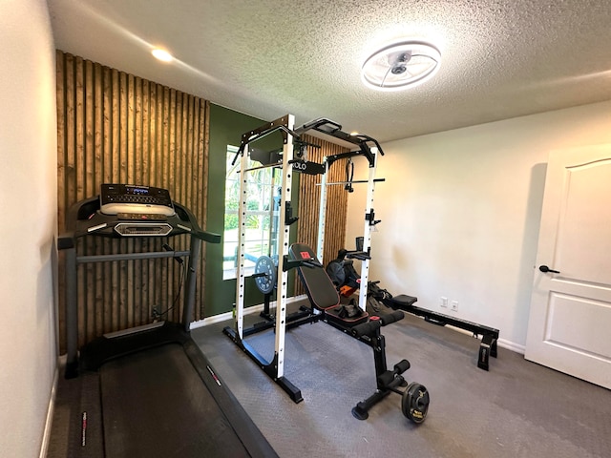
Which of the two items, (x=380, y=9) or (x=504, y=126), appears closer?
(x=380, y=9)

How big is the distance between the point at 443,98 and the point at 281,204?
2007mm

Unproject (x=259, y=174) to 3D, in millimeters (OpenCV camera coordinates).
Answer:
(-678, -803, 3609)

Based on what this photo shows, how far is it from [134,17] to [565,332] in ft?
14.9

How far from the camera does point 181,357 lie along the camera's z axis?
2.24 m

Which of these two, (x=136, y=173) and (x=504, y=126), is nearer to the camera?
(x=136, y=173)

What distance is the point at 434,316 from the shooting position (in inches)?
116

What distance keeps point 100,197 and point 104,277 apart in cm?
83

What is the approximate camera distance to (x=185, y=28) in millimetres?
1662

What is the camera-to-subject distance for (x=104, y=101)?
7.40ft

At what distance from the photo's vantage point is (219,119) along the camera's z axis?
299 centimetres

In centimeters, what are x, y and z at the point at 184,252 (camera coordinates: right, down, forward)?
(-115, 22, 235)

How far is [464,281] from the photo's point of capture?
3303 millimetres

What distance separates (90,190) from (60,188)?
0.19m

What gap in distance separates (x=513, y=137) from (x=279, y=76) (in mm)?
2793

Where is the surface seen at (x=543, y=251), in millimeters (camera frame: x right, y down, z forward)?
(2537, 239, 2627)

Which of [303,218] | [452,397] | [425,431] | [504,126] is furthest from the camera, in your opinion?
[303,218]

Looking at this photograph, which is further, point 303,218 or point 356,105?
point 303,218

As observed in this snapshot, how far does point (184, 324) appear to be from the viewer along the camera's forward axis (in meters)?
2.57

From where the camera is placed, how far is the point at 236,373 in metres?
2.23

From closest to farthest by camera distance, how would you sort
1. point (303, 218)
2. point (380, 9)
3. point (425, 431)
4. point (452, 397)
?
point (380, 9)
point (425, 431)
point (452, 397)
point (303, 218)

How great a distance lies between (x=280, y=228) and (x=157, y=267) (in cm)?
160

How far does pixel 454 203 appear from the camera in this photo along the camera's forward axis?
3385 mm
